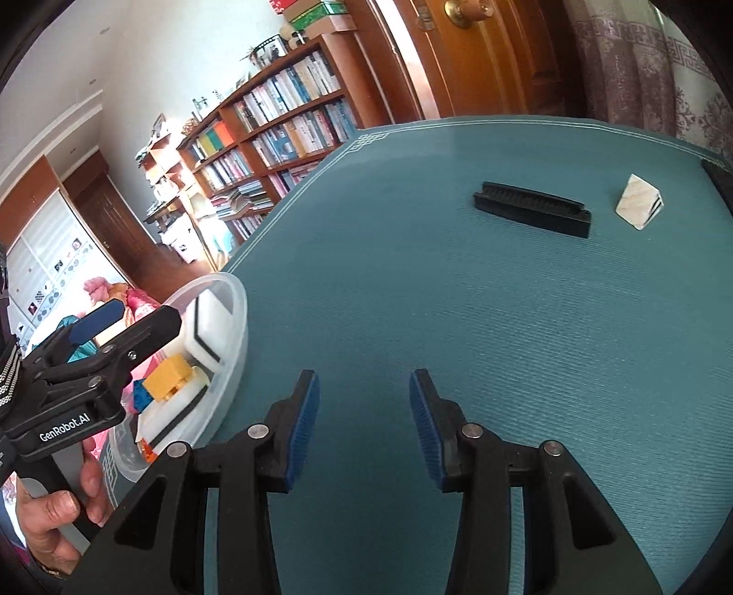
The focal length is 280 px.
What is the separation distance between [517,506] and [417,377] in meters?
0.080

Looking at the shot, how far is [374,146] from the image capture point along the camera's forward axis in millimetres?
426

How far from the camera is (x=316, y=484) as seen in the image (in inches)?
5.19

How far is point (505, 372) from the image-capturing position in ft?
0.431

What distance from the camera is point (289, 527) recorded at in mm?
117

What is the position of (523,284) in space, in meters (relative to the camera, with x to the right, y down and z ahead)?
(0.103, -0.013, 0.158)

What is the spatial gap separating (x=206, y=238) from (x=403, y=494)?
245.8cm

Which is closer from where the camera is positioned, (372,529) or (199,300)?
(372,529)

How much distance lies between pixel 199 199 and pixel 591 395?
2501 mm

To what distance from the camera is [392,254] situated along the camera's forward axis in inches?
8.85

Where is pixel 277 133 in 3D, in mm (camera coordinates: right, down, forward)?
(-437, -893, 1217)

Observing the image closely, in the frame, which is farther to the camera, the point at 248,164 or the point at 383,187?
the point at 248,164

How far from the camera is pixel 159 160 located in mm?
1851

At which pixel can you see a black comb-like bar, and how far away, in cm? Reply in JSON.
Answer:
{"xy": [532, 208], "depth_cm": 17.3}

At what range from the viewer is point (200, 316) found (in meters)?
0.200

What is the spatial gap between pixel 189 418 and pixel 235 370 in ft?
0.172

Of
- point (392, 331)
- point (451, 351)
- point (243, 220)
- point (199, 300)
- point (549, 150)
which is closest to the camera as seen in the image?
point (451, 351)

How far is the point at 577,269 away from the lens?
14.5 centimetres
